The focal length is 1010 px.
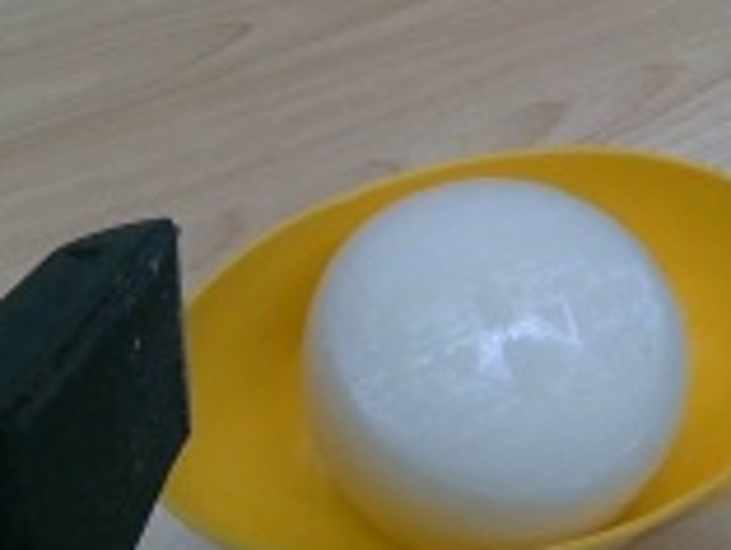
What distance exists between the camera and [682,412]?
0.17m

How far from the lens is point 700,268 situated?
7.83 inches

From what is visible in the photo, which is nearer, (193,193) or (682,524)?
(682,524)

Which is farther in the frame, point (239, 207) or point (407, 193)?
point (239, 207)

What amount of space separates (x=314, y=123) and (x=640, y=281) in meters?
0.12

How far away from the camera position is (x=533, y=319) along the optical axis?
16.4 centimetres

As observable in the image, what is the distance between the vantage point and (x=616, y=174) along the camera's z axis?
0.20 m

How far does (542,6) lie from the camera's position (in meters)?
0.29

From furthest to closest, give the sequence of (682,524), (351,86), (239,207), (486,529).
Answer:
1. (351,86)
2. (239,207)
3. (682,524)
4. (486,529)

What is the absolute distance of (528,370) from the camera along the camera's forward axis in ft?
0.53

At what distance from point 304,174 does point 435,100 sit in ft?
0.14

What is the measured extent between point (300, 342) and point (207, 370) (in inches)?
0.77

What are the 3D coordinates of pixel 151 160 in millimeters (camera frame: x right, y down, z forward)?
(-54, -30, 263)

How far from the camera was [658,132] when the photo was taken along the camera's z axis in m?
0.27

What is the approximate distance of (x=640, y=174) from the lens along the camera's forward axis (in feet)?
0.64

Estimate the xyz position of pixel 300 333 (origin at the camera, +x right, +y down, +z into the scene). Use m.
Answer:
(-0.012, 0.011, 0.194)

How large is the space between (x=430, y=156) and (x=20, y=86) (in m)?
0.11

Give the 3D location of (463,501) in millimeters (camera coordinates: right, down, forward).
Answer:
(15, 35, 157)

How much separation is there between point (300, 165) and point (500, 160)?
82mm

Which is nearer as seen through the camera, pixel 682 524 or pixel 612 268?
pixel 612 268

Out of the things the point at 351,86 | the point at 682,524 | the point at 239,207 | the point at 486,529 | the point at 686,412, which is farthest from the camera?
the point at 351,86

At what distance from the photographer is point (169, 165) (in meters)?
0.26

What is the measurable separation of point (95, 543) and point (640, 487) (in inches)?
4.20
